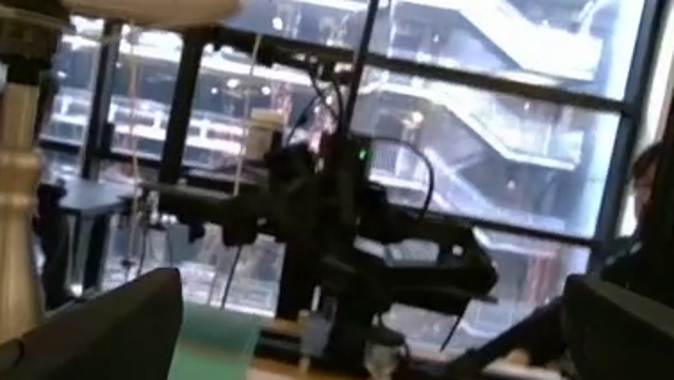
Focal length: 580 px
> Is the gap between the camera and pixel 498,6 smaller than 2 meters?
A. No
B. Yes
A
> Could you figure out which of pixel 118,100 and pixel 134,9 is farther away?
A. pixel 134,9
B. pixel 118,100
B
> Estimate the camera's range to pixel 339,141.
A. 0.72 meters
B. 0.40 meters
A
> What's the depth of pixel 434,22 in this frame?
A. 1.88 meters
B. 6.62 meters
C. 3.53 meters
C
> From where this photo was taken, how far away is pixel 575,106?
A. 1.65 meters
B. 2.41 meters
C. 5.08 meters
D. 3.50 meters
D
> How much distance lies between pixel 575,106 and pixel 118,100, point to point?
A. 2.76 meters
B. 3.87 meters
A
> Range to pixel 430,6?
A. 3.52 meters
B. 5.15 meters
A
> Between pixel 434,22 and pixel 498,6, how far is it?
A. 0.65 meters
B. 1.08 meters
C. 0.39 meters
C
